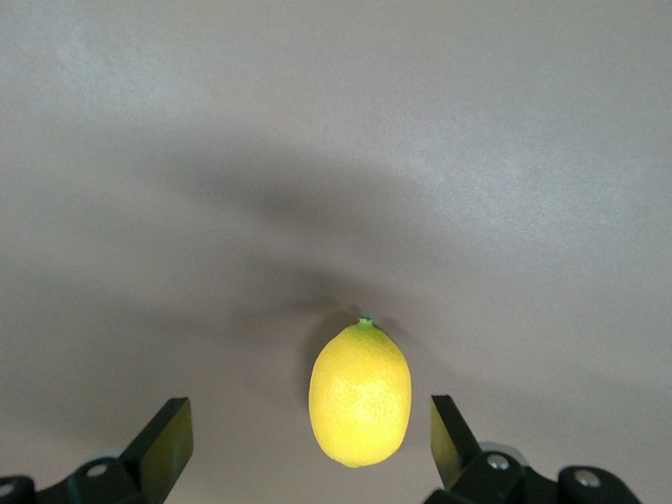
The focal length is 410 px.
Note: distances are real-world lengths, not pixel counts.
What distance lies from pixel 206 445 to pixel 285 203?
19.1 centimetres

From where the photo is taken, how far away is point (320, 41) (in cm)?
24.2

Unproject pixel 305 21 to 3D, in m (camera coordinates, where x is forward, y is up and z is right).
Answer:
(0.241, 0.139, -0.020)

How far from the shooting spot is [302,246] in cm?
26.5

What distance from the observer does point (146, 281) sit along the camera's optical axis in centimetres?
28.5

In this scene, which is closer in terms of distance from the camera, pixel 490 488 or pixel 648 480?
pixel 490 488

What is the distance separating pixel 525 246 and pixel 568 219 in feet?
0.09

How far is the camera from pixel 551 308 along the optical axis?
0.25 meters

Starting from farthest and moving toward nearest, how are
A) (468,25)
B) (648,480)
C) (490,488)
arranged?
(648,480) > (468,25) > (490,488)

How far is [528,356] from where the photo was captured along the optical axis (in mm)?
255

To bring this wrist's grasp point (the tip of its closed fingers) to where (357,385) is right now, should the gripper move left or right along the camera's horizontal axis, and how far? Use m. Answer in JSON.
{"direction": "right", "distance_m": 0.021}

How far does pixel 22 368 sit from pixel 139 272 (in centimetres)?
13.2

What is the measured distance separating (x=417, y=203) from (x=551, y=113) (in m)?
0.09

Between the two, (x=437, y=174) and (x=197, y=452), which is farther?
(x=197, y=452)

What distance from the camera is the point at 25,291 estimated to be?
300mm

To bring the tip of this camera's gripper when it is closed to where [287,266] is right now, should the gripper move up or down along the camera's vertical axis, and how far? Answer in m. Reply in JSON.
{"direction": "up", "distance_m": 0.051}

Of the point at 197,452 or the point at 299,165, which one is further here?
the point at 197,452

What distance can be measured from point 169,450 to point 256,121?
0.19m

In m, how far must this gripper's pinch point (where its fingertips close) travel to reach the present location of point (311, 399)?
0.07

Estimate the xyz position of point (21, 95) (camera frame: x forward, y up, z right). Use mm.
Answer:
(275, 108, -217)

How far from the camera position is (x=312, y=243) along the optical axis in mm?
264

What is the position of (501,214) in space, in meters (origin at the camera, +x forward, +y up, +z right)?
(0.244, 0.023, 0.098)

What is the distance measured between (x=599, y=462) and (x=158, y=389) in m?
0.31

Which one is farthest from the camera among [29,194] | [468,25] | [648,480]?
[29,194]

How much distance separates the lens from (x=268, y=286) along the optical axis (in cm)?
27.3

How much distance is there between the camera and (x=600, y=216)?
0.24 meters

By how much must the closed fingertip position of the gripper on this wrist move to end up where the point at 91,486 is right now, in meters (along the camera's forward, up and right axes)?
(-0.068, 0.004, -0.048)
